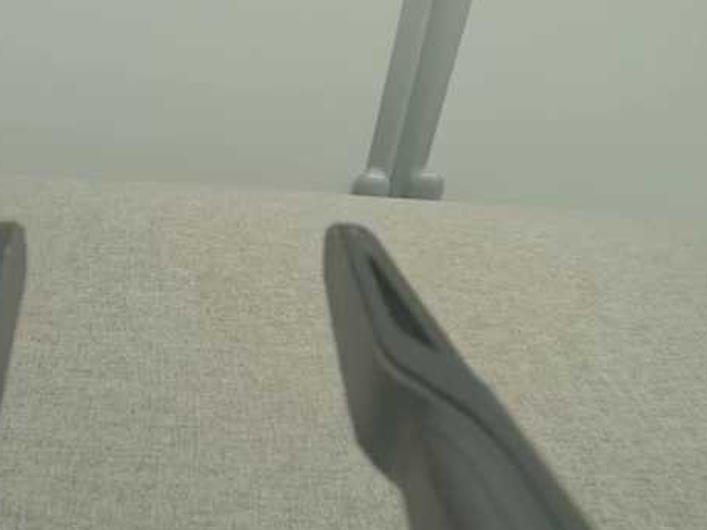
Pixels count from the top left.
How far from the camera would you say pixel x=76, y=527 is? 22.5 cm.
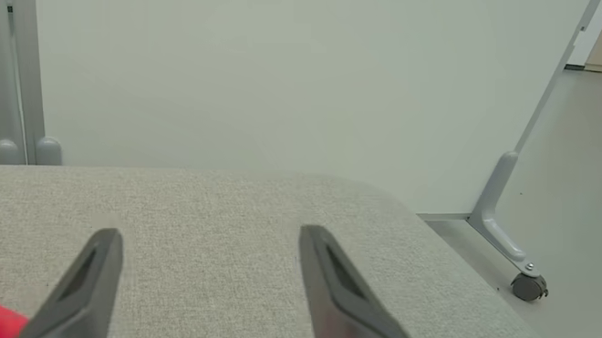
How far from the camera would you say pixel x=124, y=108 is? 66.5 cm.
